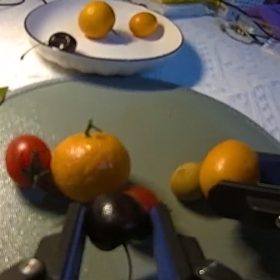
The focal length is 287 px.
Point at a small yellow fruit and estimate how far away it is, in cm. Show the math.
Pixel: (186, 179)
Opposite edges: (184, 163), (186, 200)
Size in the image = √((186 - 184)² + (200 - 163)²) = 37 px
Real size ≈ 2.3 cm
Distance from the camera = focal length × real size / size in the image = 287 × 2.3 / 37 = 17.8 cm
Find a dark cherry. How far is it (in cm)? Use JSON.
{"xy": [116, 222], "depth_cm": 11.1}
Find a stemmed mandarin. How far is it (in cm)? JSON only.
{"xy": [91, 165], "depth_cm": 14.4}
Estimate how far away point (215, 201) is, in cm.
13.0
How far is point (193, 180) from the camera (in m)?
0.166
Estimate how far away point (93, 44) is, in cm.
30.4
